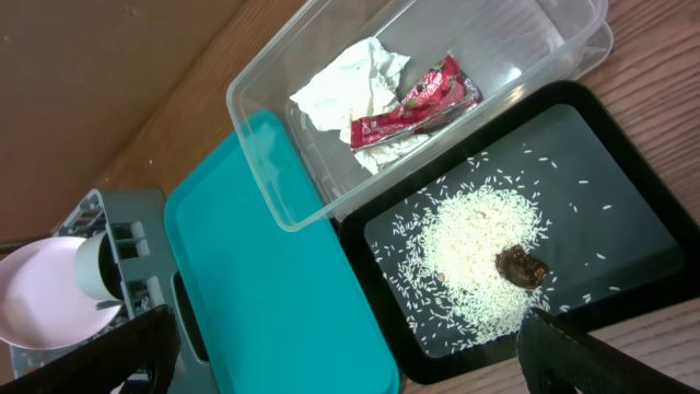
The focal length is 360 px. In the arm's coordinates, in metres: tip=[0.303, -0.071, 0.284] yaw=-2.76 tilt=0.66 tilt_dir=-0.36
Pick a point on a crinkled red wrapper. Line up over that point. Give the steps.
Crinkled red wrapper: pixel (445, 93)
Where the gripper would land: (494, 233)
Error right in the image ≈ -0.045 m
Error up in the image ≈ 0.137 m
Image right, in the arm's axes = (cos(yaw), sin(yaw)) = (cos(-2.76), sin(-2.76)) = (-0.928, -0.372)
Image up, in the arm's axes = (-sin(yaw), cos(yaw)) = (0.372, -0.928)
Move = error right · image right + error up · image up = -0.045 · (-0.928, -0.372) + 0.137 · (0.372, -0.928) = (0.093, -0.110) m
New position = tip + move = (0.303, -0.071) + (0.093, -0.110) = (0.396, -0.181) m
Distance to move = √(0.093² + (-0.110)²) = 0.144 m
Already lined up (within 0.02 m)? 0.144 ≥ 0.02, so no
